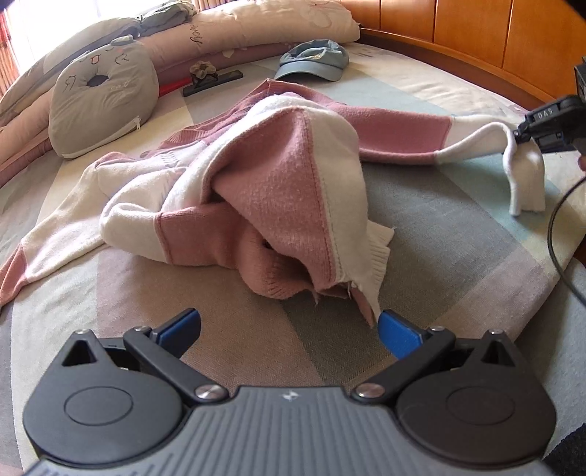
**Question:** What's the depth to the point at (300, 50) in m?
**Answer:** 0.595

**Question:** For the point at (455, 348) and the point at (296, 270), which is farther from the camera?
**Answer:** point at (296, 270)

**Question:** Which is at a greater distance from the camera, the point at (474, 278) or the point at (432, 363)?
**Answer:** point at (474, 278)

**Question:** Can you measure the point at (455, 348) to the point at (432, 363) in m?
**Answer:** 0.018

